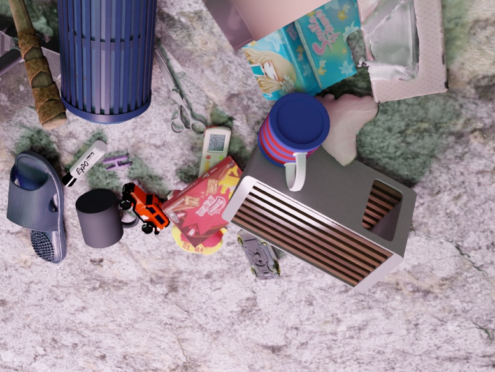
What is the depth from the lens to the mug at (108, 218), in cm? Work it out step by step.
Edges: (82, 194), (118, 241)
True size parallel to the image plane: about 10.3 cm
Size in the image = sqrt((118 - 82)^2 + (241 - 194)^2) = 59 px
Focal length: about 580 px
Depth = focal length * true size / size in the image = 580 * 10.3 / 59 = 101.3 cm
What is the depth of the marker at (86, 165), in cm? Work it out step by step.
Edges: (104, 142), (64, 185)
True size parallel to the image plane: about 10.0 cm
Size in the image = sqrt((104 - 64)^2 + (185 - 142)^2) = 59 px
Depth = focal length * true size / size in the image = 580 * 10.0 / 59 = 98.3 cm
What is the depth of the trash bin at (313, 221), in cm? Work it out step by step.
Edges: (245, 166), (405, 250)
True size parallel to the image plane: about 25.3 cm
Size in the image = sqrt((405 - 245)^2 + (250 - 166)^2) = 181 px
Depth = focal length * true size / size in the image = 580 * 25.3 / 181 = 81.1 cm
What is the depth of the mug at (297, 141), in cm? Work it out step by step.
Edges: (325, 108), (287, 187)
True size parallel to the image plane: about 11.0 cm
Size in the image = sqrt((325 - 287)^2 + (187 - 108)^2) = 88 px
Depth = focal length * true size / size in the image = 580 * 11.0 / 88 = 72.5 cm
